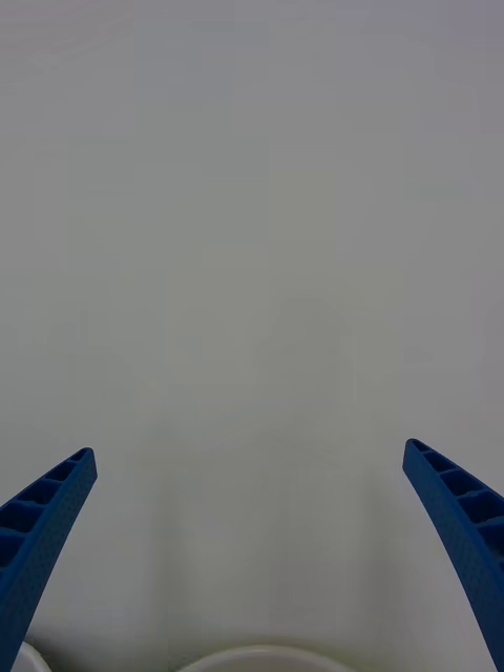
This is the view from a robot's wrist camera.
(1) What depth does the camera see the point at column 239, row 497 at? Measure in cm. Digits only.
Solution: 23.6
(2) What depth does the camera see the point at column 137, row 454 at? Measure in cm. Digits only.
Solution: 23.9
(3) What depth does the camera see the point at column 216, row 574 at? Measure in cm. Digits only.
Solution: 25.6
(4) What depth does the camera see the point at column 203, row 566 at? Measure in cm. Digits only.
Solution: 25.4
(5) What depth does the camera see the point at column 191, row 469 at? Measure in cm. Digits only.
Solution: 23.6
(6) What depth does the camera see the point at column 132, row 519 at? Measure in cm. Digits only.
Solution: 24.8
